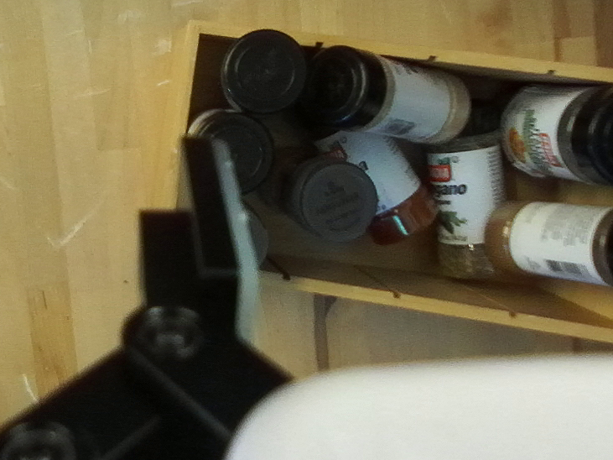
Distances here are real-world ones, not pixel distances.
What's the as-the-crow-flies distance from the spot at x=512, y=274 to the spot at x=552, y=328? Tell me briefly.
I'd say 6.3 centimetres.
So how far away from us is the spot at x=512, y=274 in this picture? Tell me briefly.
About 58.8 centimetres from the camera.
Kindly provide the distance between the spot at x=358, y=69 and the spot at x=473, y=276. Tell me briefly.
Just about 17.8 centimetres.
Could you estimate how far the spot at x=188, y=226 is from the camera? Tell me briefly.
Looks like 13.6 centimetres.
Is the spot at x=247, y=85 less than 110 centimetres from the camera?
Yes
Let me know whether the spot at x=552, y=328 is farther from the camera than 79 centimetres.
No
